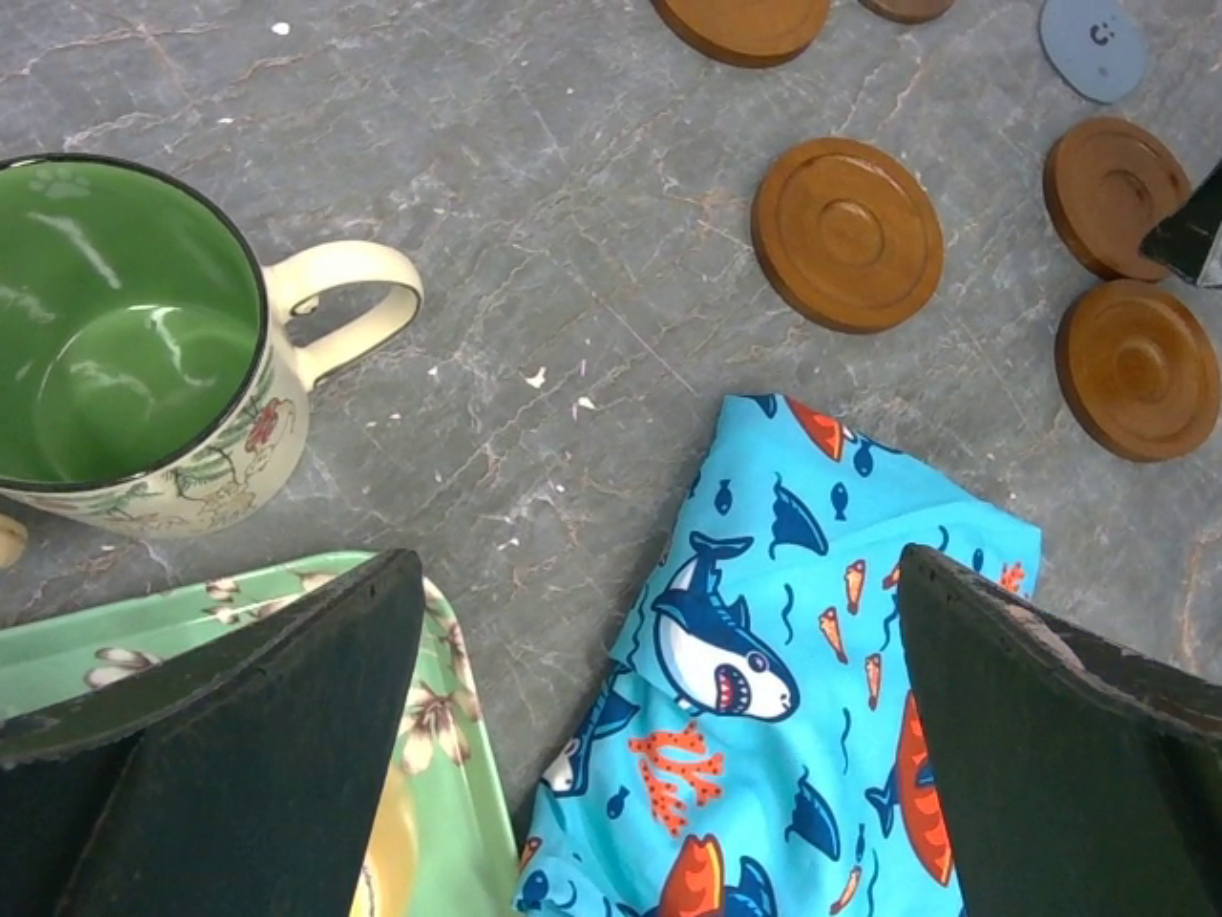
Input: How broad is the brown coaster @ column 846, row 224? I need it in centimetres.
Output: 10.8
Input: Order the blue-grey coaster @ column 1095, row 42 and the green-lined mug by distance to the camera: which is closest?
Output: green-lined mug
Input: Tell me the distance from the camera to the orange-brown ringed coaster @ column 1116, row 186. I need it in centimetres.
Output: 50.6
